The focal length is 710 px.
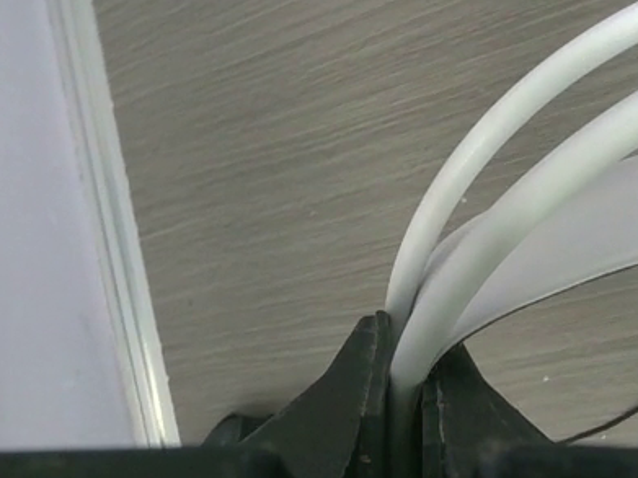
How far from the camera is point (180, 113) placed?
51.5 centimetres

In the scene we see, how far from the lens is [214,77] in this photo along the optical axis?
50.2 cm

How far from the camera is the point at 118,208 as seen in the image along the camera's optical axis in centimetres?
55.6

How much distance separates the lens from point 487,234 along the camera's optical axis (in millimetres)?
98

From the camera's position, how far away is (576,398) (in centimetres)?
38.9

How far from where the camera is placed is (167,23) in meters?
0.520

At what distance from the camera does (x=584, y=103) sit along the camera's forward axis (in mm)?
387

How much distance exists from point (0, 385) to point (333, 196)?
267 mm

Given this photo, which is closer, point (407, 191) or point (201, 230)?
point (407, 191)

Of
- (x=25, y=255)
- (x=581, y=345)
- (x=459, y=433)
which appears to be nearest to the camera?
(x=459, y=433)

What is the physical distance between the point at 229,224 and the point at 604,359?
263 mm

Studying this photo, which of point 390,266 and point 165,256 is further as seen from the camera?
point 165,256

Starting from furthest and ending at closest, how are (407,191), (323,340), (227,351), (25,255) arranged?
(25,255) → (227,351) → (323,340) → (407,191)

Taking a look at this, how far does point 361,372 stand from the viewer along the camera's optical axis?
107mm

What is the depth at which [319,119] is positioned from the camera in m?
0.464

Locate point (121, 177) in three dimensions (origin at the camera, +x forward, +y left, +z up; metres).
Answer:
(0.545, 0.143, 0.046)

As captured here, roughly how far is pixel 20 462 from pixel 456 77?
1.350 feet

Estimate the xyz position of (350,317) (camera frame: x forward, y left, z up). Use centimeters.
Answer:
(45.6, -2.1, -5.0)

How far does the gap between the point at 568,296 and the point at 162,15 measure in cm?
34.3

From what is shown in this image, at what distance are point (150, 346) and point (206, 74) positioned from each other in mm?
202

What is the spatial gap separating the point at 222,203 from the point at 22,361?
186mm

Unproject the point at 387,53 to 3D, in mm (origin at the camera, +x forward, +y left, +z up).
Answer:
(440, -44, 116)

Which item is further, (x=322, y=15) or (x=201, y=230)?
(x=201, y=230)
